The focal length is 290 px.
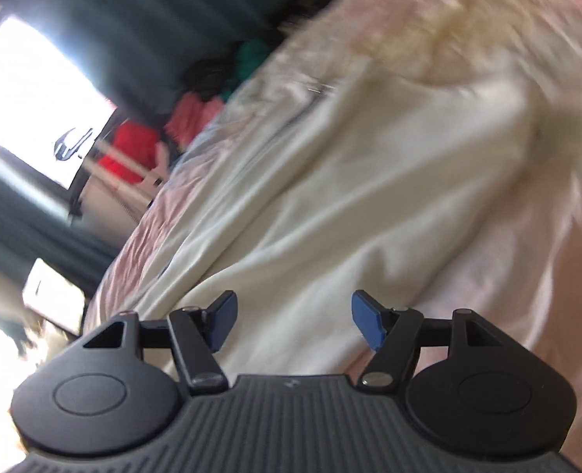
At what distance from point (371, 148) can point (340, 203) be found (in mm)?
74

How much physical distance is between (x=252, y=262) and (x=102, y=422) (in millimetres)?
239

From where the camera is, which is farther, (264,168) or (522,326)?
(264,168)

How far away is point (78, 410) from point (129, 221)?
1965 mm

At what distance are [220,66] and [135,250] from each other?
97.5cm

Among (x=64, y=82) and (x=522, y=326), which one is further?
(x=64, y=82)

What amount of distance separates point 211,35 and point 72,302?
1673 mm

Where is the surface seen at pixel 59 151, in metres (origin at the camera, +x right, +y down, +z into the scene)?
(-0.945, -0.337, 0.863)

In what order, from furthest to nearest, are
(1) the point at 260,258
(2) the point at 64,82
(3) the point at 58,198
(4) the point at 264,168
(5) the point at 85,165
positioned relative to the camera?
(3) the point at 58,198
(2) the point at 64,82
(5) the point at 85,165
(4) the point at 264,168
(1) the point at 260,258

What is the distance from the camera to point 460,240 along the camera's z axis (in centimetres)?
17.5

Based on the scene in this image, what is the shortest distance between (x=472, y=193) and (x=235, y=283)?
8.83 inches

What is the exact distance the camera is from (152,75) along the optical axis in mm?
1286

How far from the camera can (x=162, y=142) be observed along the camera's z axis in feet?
4.478

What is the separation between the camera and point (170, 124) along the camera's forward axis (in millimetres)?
1327

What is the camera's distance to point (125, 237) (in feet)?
5.742

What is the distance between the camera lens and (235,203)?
1.311 feet

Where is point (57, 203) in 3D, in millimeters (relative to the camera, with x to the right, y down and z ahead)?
(-1564, -207, 1476)

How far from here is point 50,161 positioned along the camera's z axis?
1.392 metres

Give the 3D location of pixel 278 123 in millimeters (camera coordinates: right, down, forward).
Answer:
(-21, -188, 462)

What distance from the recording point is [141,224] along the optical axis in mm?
657

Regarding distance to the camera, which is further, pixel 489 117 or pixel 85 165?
pixel 85 165

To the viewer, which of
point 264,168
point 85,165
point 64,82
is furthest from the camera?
point 64,82

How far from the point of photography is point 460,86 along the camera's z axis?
0.256 meters
